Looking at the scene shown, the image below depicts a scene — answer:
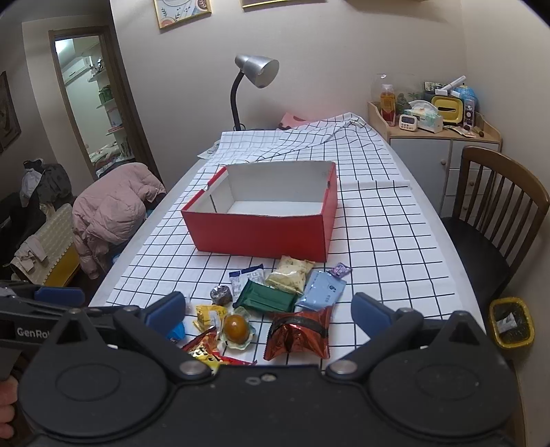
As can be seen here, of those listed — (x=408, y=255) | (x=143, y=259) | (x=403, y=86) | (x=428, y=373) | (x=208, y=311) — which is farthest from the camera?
(x=403, y=86)

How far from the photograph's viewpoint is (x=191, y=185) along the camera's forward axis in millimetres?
851

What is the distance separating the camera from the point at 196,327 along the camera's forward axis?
396 millimetres

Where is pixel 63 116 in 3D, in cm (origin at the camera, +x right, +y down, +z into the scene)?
(-179.5, -103.0, 151.5)

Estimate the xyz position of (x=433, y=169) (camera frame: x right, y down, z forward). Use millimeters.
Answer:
(706, -277, 910)

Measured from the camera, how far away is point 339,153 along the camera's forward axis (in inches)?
33.54

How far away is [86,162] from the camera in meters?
1.887

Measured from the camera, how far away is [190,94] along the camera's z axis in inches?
46.44

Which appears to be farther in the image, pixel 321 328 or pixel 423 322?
pixel 321 328

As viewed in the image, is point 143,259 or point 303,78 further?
point 303,78

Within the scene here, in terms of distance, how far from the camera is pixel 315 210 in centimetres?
59.8

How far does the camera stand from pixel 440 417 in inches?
1.31

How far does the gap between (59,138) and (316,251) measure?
2.316 metres

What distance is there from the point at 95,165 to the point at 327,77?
3.477m

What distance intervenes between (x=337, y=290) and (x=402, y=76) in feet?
3.760

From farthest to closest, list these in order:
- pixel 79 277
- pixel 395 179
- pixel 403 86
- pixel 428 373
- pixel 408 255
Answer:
pixel 79 277 > pixel 403 86 > pixel 395 179 > pixel 408 255 > pixel 428 373

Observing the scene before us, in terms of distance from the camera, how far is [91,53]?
2026 millimetres

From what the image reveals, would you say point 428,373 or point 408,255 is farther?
point 408,255

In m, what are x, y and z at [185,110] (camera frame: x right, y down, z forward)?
(-0.457, -0.679, 1.244)

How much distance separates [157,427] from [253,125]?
137.6cm

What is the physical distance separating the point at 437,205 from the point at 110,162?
387.8 cm

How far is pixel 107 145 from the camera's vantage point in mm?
3610

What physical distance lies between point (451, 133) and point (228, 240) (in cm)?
103.0
